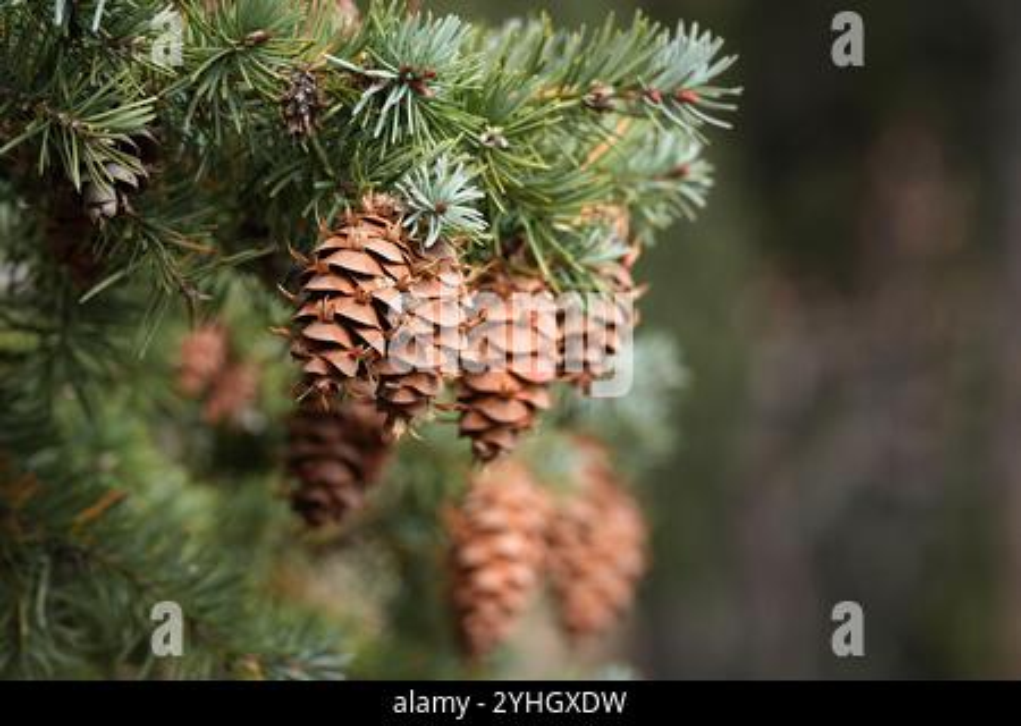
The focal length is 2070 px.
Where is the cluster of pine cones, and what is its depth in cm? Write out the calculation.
Pixel: (432, 341)
Endpoints: (291, 350), (631, 323)
Size in the image = sqrt((631 - 291)^2 + (350 - 323)^2) = 341 px
Real size: about 10.5 cm
Depth = focal length * real size / size in the image = 2070 * 10.5 / 341 = 63.7 cm
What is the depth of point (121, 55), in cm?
63.4
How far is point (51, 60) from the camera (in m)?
0.642
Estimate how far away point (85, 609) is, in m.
0.798
